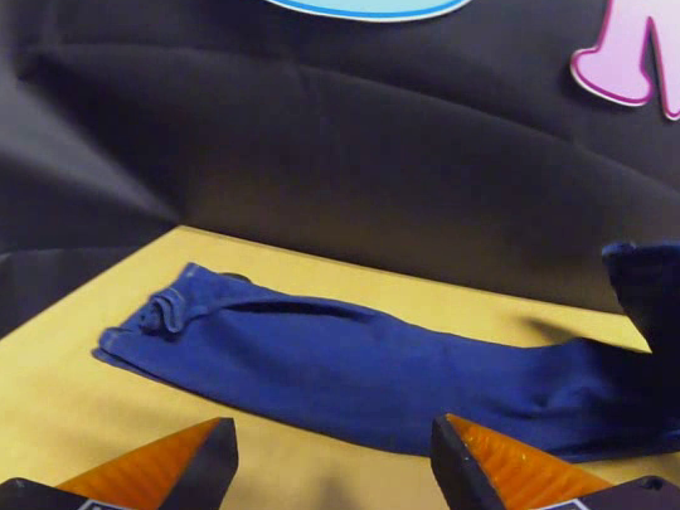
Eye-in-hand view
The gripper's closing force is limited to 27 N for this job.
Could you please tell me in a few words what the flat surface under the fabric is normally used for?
Putting things on
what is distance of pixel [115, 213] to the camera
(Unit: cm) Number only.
54.1
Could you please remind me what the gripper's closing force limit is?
It is 27 N.
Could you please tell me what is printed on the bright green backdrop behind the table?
The backdrop is actually black rather than bright green, with a light-blue shape and a pink shape at its top.
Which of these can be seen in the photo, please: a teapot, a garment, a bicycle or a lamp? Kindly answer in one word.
Garment
